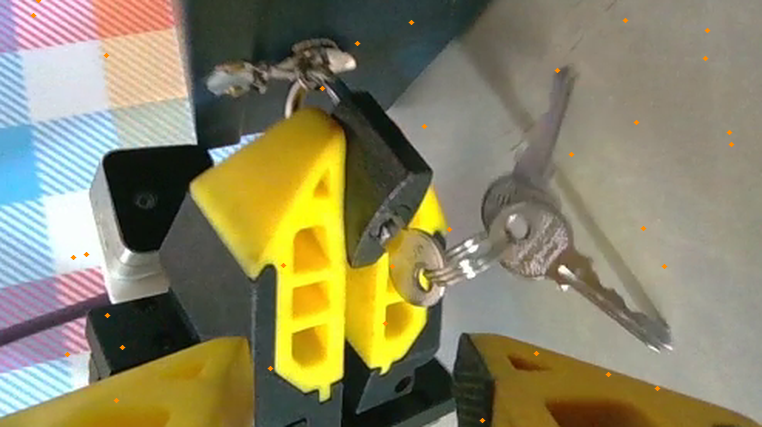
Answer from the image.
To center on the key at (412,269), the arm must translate right.
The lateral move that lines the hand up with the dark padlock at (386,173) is 0.7 centimeters to the right.
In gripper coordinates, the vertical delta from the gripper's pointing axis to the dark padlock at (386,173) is 0.8 centimeters up.
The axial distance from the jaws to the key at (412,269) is 4.9 centimeters.
